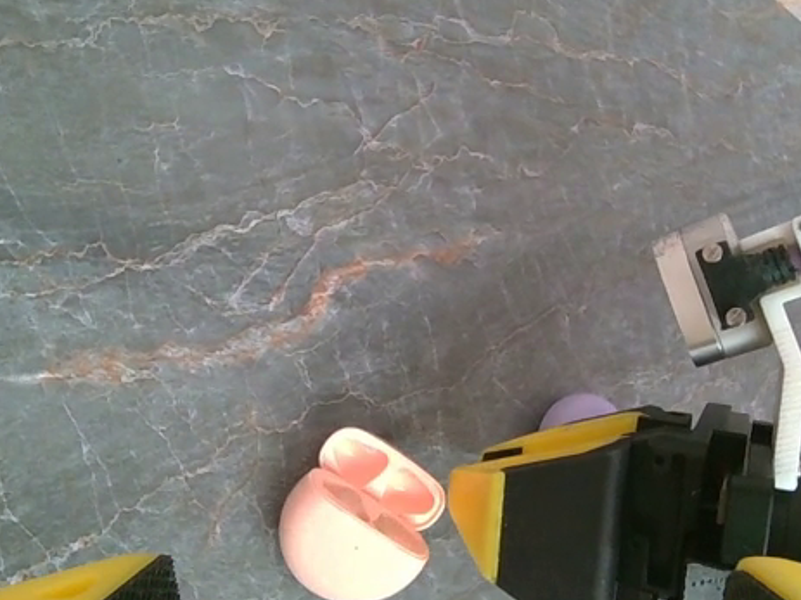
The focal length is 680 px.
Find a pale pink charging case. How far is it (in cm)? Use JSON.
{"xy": [355, 516], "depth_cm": 21.1}
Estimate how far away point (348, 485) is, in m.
0.23
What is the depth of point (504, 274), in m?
0.30
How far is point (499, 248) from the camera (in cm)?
29.9
